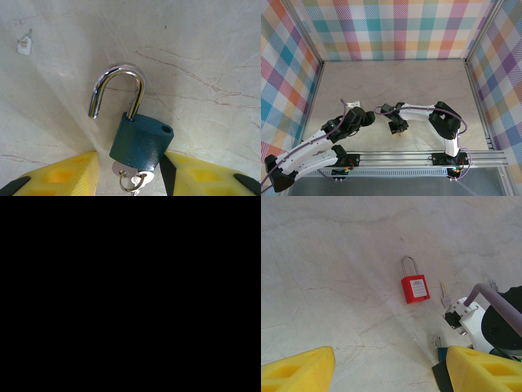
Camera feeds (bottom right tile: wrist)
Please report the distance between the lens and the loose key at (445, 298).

approx. 31.9 cm

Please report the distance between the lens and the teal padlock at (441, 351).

approx. 27.6 cm

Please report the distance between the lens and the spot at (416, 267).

approx. 29.7 cm

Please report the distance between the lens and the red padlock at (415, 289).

approx. 27.3 cm

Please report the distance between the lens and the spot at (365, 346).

approx. 23.8 cm

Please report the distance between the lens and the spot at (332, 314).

approx. 23.2 cm

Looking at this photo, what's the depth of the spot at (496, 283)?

approx. 39.6 cm

